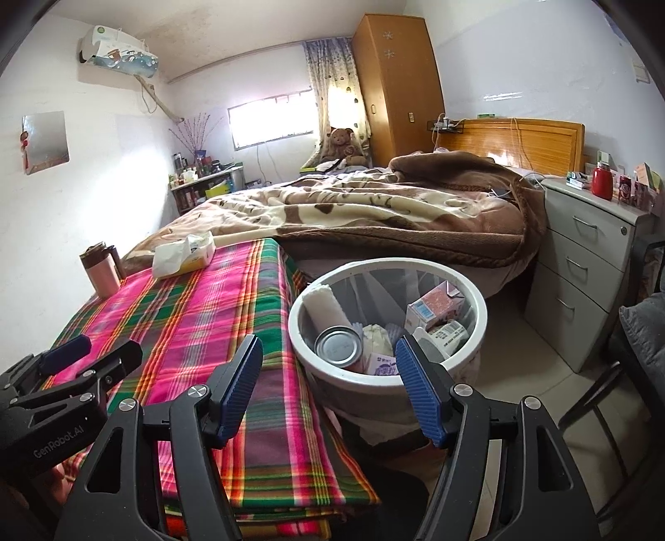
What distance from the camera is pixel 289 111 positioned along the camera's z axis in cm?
237.7

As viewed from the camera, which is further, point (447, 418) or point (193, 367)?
point (193, 367)

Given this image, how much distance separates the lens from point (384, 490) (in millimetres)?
235

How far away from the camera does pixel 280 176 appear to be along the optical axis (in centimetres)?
268.7

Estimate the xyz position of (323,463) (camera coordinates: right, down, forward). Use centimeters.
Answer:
(-0.2, 14.1, 15.6)

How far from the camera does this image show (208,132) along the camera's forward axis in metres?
2.35

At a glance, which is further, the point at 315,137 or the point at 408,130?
the point at 315,137

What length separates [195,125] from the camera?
7.505 ft

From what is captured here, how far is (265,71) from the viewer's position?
6.950 ft

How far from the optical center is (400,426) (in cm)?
23.8

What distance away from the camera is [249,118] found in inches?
93.19

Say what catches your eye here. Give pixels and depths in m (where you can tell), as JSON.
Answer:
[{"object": "tin can", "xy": [338, 346], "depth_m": 0.263}, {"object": "white round trash bin", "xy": [478, 300], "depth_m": 0.265}, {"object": "chair", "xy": [640, 333]}, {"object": "pink carton", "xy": [437, 308], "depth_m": 0.283}, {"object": "paper roll", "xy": [322, 304], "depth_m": 0.330}]

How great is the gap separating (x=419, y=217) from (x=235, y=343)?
2.158ft

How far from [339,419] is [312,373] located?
0.07 meters

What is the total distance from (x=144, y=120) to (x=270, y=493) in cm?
280.4

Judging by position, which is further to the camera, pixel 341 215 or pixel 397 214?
pixel 341 215

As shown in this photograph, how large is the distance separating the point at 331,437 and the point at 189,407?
19.8 cm

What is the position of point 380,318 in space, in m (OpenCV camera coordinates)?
(0.090, 0.070, 0.417)
